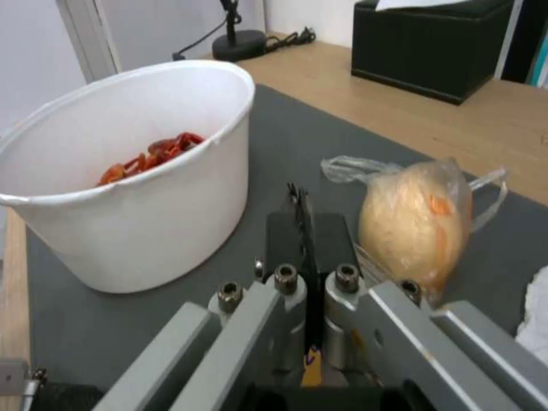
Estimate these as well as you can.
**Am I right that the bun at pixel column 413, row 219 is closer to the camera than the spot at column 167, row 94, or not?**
yes

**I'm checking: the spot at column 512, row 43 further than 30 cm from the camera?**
yes

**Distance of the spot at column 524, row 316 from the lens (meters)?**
about 0.181 m

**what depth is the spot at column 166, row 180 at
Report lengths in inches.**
about 7.5 in

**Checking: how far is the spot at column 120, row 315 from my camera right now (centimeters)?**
about 22.2 cm

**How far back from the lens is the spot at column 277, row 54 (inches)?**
about 27.3 in

